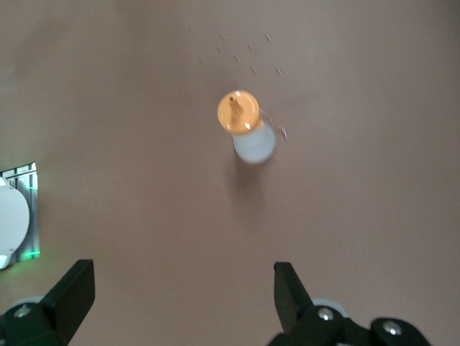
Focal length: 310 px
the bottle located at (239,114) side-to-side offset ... Right 5.2 centimetres
